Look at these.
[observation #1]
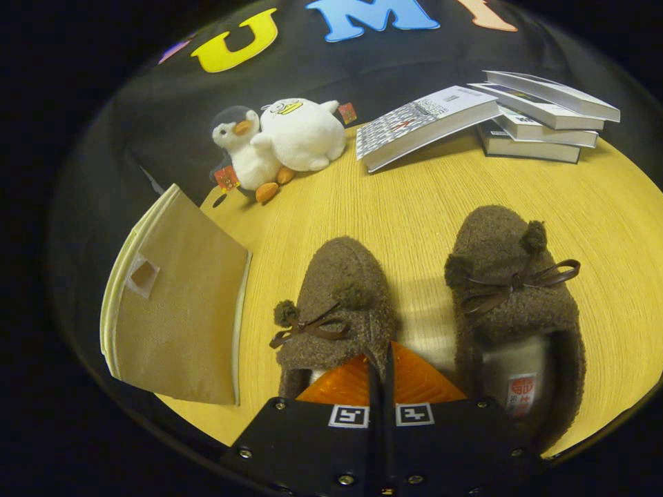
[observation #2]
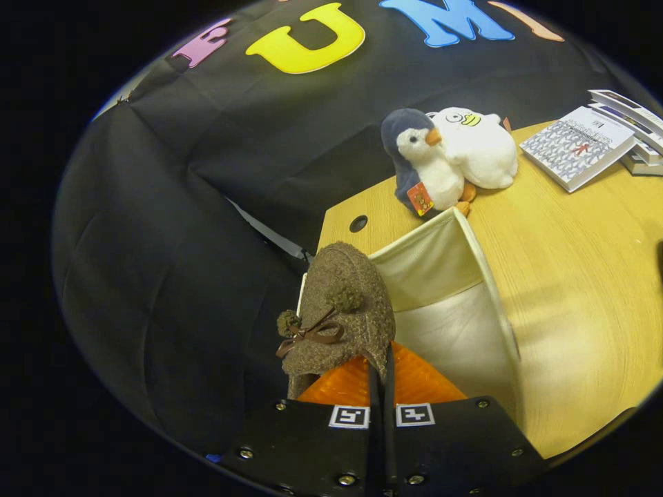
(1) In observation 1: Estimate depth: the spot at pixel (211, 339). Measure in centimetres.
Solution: 21.4
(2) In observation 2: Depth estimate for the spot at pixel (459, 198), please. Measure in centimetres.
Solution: 34.9
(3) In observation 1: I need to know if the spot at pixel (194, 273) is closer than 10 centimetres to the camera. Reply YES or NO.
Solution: NO
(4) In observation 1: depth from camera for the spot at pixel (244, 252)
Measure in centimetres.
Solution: 33.5
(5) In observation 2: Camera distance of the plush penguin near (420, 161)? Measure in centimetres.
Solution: 31.2
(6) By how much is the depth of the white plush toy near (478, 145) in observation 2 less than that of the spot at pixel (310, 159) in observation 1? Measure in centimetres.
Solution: 13.3
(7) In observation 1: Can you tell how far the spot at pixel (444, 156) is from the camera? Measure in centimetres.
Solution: 29.5
